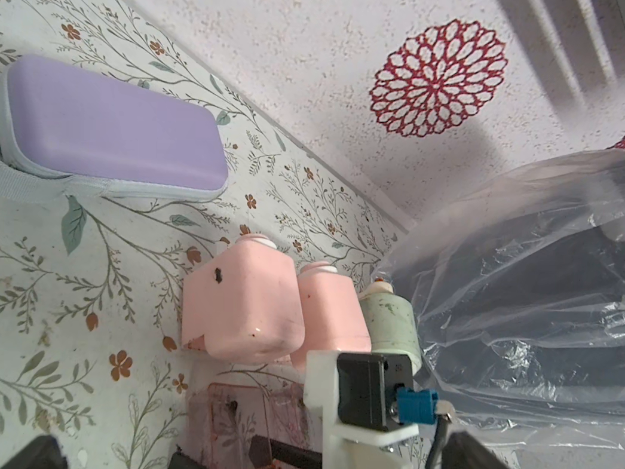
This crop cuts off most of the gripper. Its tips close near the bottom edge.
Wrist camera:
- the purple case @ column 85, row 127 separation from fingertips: 21.2 cm
